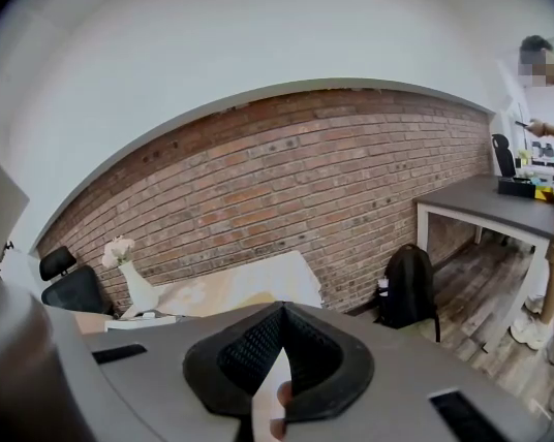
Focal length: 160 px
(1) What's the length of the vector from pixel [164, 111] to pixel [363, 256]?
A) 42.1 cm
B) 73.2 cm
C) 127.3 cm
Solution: C
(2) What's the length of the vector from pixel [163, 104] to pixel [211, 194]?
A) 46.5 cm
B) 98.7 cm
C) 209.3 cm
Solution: A
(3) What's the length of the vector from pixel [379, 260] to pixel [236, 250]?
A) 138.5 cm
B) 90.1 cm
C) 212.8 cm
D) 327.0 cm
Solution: B
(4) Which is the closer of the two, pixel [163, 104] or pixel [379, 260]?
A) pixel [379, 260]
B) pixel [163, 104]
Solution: B
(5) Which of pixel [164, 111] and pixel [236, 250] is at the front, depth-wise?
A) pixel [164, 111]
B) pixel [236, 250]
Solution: A
